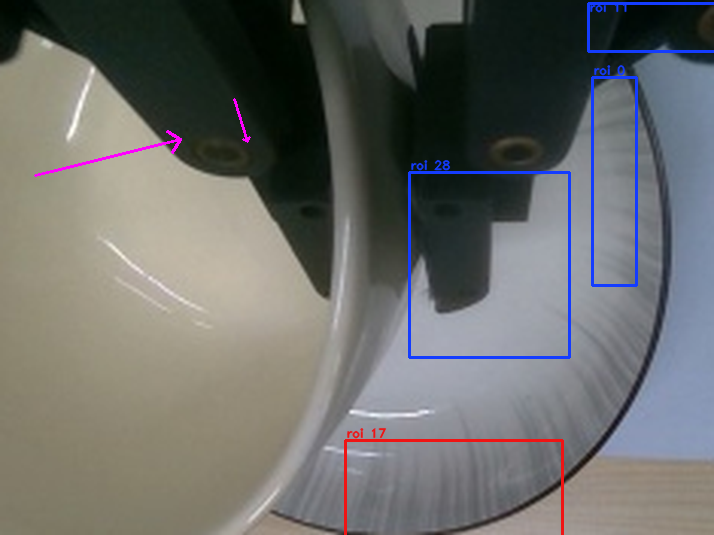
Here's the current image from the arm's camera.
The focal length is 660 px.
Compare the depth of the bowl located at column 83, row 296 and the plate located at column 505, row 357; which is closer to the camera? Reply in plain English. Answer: The bowl is closer to the camera.
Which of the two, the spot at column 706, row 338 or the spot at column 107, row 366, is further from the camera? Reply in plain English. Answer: I think the spot at column 706, row 338.
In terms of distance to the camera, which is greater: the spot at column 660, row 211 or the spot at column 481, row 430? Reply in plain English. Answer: The spot at column 481, row 430, I'd say.
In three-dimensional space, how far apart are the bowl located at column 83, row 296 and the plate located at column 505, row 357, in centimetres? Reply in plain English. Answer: That's roughly 10.3 centimeters.
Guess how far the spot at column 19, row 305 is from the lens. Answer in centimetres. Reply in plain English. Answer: Approximately 12.7 centimeters.
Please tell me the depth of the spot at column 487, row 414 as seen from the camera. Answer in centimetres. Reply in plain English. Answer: 18.3 centimeters from the camera.
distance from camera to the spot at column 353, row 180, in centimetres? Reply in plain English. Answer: Its depth is about 7.0 centimeters.
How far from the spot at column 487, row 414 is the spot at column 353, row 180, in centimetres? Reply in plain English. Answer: The distance is about 12.9 centimeters.
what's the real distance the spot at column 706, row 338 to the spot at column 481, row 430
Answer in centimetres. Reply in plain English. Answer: It comes to 6.7 centimeters.
